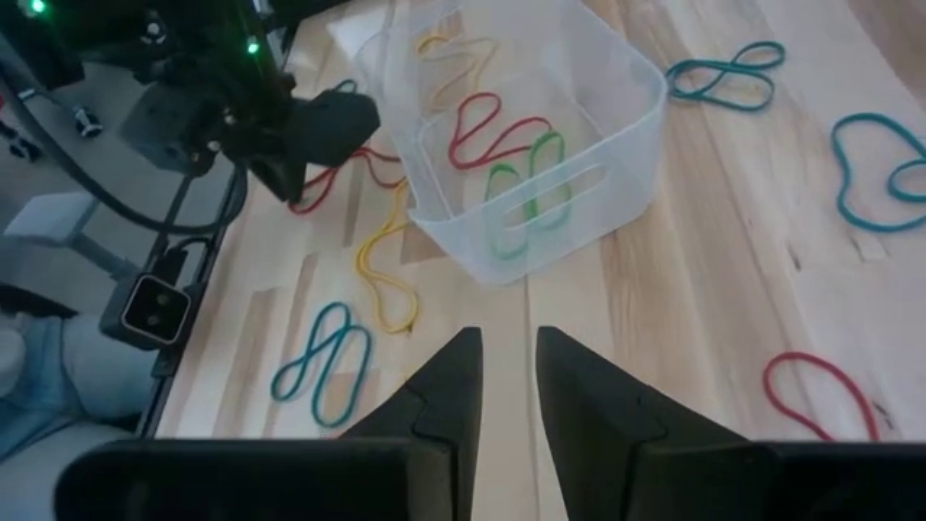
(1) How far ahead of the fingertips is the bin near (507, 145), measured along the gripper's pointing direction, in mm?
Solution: around 261 millimeters
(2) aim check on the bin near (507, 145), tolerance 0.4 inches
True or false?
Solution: false
